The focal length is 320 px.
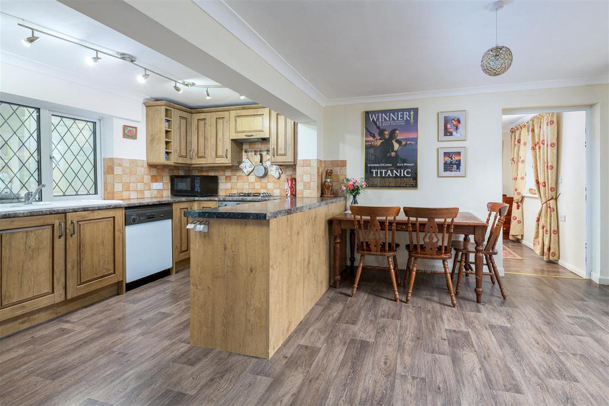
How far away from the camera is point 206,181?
458 centimetres

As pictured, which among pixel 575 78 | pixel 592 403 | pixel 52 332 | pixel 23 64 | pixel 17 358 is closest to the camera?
pixel 592 403

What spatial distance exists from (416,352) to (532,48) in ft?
8.82

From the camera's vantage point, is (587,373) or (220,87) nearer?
(587,373)

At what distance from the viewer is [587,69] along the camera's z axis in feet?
10.8

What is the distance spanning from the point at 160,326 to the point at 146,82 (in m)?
2.67

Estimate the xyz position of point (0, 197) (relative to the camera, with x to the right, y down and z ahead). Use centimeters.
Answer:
(-279, -5, 296)

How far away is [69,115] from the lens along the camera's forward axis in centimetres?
357

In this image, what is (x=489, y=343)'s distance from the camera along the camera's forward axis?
7.31 ft

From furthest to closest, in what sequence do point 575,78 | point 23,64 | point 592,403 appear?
point 575,78, point 23,64, point 592,403

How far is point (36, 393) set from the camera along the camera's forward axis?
1.71 m

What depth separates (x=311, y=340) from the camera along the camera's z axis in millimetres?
2283

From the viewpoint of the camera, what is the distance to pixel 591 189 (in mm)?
3662

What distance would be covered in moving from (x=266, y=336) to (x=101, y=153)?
3.24 metres

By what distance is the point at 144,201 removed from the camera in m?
3.58

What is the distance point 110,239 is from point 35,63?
178cm

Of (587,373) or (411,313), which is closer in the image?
(587,373)

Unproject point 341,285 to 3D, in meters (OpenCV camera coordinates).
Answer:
(0.41, 0.92, 3.58)

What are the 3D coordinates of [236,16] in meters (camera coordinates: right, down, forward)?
(-0.47, -1.27, 2.20)

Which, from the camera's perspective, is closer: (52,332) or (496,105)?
(52,332)

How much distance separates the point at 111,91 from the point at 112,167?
0.89 m

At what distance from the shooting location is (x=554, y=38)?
102 inches

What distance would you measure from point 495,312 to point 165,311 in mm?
2855
